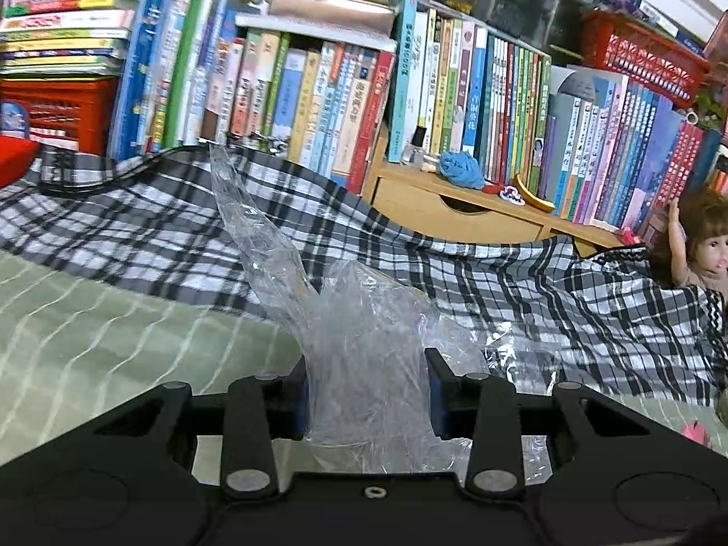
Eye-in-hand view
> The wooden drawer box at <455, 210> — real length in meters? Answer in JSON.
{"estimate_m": 0.212}
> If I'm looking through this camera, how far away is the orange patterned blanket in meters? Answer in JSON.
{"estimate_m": null}
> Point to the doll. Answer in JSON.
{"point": [710, 251]}
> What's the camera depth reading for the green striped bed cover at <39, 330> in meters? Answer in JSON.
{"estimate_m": 0.237}
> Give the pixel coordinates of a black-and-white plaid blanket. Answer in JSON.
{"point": [519, 272]}
